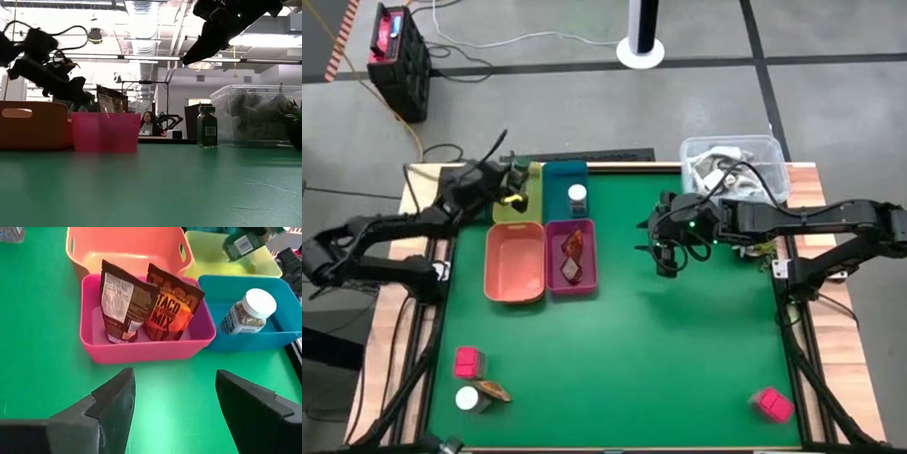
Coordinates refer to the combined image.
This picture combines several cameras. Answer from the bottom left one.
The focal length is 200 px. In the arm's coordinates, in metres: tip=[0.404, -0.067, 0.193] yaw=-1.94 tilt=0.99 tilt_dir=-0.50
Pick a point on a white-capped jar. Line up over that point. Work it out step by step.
White-capped jar: at (247, 312)
Spot straight below the gripper: (139, 440)
Gap right in the image ≈ 0.131 m
Gap up in the image ≈ 0.150 m
Image right, in the arm's axes = (cos(yaw), sin(yaw)) = (cos(-1.94), sin(-1.94)) = (-0.361, -0.933)
Image up, in the arm's axes = (-sin(yaw), cos(yaw)) = (0.933, -0.361)
Move = gap right * image right + gap up * image up = 0.131 * (-0.361, -0.933) + 0.150 * (0.933, -0.361) = (0.093, -0.176) m
New position = tip + move = (0.404, -0.067) + (0.093, -0.176) = (0.497, -0.243) m
Distance to move = sqrt(0.093^2 + (-0.176)^2) = 0.199 m
Already lined up (within 0.02 m)? 0.199 >= 0.02, so no
